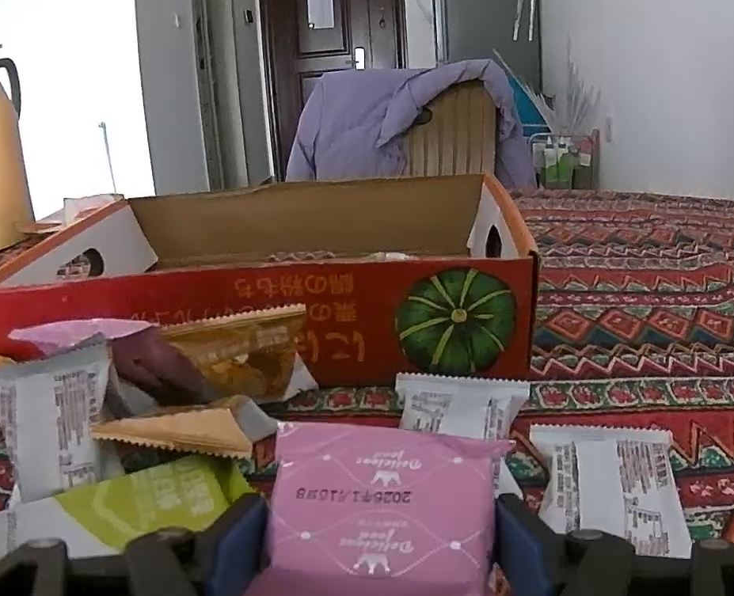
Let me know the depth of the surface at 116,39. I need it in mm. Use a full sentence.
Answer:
Measured from the camera, the surface at 116,39 is 2572 millimetres away.
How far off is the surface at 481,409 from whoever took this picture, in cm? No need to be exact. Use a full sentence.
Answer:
The camera is separated from the surface at 481,409 by 25 centimetres.
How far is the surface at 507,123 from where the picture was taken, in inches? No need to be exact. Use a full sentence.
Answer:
The depth of the surface at 507,123 is 49 inches.
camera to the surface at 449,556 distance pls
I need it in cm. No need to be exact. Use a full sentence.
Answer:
The estimated depth of the surface at 449,556 from the camera is 12 centimetres.
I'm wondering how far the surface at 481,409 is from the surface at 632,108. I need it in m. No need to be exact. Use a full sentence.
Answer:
Taking depth into account, the surface at 632,108 and the surface at 481,409 are 1.71 metres apart.
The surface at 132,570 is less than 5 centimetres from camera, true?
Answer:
No.
